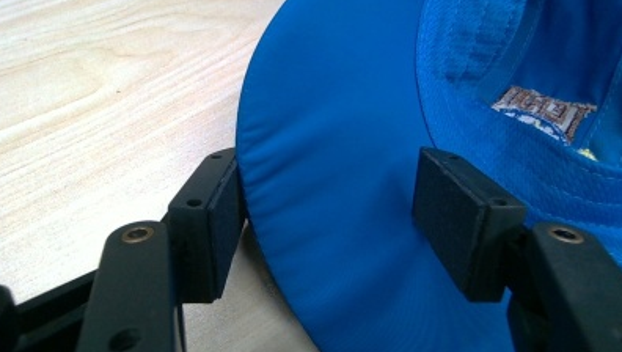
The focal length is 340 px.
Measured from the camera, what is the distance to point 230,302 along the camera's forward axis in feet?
0.330

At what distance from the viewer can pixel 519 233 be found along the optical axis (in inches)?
2.72

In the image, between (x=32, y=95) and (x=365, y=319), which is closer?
(x=365, y=319)

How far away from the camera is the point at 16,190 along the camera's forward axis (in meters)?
0.114

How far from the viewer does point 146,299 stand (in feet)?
0.171

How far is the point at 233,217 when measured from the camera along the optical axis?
0.087 m

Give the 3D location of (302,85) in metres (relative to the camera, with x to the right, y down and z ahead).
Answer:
(-0.003, -0.026, 0.099)

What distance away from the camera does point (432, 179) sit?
8.9cm

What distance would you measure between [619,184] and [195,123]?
14.2cm

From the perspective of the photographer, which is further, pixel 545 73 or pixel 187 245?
pixel 545 73

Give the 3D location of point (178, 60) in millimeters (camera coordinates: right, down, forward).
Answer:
(-56, -49, 143)

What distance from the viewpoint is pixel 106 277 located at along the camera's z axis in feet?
0.183

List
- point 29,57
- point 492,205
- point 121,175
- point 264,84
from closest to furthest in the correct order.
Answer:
point 492,205 → point 264,84 → point 121,175 → point 29,57

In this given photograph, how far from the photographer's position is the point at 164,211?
11.3cm

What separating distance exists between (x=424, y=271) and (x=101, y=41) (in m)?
0.158

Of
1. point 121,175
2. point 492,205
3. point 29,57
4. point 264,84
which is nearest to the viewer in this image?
point 492,205

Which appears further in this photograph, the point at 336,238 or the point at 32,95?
the point at 32,95

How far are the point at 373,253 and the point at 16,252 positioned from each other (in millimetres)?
110

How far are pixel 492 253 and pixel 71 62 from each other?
167mm

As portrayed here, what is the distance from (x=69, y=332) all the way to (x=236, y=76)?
10.6 cm

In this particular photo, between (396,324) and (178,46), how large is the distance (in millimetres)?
136

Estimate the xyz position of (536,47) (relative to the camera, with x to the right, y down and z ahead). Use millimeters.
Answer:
(88, -50, 132)

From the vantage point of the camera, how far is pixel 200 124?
0.128 meters
